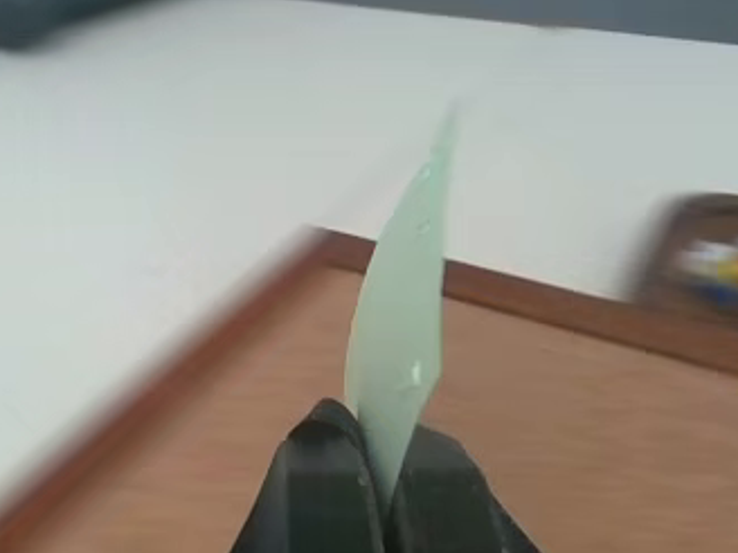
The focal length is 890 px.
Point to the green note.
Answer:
[403,302]

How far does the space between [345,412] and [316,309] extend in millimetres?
231

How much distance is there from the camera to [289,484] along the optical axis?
0.240 ft

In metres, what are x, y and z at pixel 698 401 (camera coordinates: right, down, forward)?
(0.096, 0.037, 0.268)

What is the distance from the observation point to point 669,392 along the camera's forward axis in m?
0.27

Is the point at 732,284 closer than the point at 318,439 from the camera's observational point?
No

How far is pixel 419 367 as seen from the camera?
0.09m

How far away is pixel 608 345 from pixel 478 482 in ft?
0.75

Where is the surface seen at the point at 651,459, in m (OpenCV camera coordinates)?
(0.076, 0.050, 0.246)

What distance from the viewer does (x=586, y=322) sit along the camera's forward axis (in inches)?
11.76

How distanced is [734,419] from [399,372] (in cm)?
20.3

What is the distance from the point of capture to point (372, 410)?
3.43 inches

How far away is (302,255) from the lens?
1.146 ft

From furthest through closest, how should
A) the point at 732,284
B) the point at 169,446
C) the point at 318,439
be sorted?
the point at 732,284
the point at 169,446
the point at 318,439

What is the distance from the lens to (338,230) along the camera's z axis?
1.192 feet

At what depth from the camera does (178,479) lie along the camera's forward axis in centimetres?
24.6
